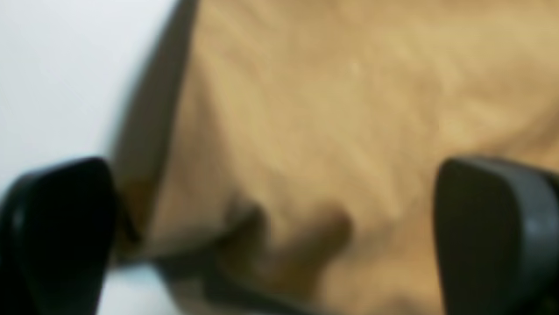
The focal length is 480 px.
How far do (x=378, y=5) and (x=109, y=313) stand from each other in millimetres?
125

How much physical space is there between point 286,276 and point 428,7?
0.362ft

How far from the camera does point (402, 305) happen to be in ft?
0.611

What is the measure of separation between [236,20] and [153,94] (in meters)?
0.028

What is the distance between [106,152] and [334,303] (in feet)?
0.298

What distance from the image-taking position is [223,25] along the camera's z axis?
0.407 feet

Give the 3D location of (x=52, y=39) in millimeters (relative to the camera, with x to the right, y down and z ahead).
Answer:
(-50, -25, 108)

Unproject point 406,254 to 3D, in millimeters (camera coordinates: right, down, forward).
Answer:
(49, 37, 179)

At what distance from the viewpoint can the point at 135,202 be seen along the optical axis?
115mm

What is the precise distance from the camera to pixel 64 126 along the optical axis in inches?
4.39

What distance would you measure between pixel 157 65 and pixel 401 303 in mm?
129

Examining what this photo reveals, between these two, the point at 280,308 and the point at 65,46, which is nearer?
the point at 65,46

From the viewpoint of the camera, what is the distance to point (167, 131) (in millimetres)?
126

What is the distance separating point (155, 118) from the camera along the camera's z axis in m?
0.124

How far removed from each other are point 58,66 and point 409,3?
118 mm

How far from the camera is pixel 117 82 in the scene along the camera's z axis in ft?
0.384

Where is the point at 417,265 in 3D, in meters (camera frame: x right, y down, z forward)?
(0.055, 0.043, 0.185)

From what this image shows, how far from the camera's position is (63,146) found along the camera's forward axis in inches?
4.40

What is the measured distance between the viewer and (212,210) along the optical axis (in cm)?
11.4
